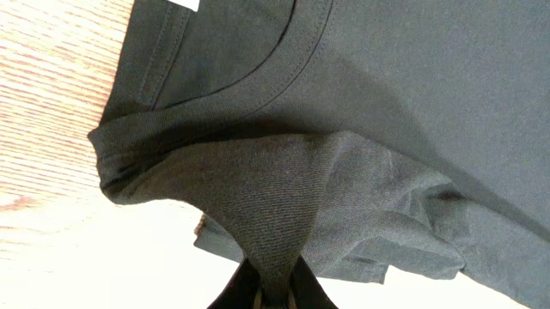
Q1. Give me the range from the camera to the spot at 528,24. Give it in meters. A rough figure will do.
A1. I'd say 0.18 m.

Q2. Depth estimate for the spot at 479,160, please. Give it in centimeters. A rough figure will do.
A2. About 22 cm from the camera.

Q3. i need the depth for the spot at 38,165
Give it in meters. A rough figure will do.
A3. The spot at 38,165 sits about 0.16 m away.

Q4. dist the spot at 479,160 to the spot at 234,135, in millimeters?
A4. About 194 mm apart.

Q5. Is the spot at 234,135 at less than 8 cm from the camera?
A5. no

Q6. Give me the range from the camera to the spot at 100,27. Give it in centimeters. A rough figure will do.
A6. Somewhere near 14 cm.

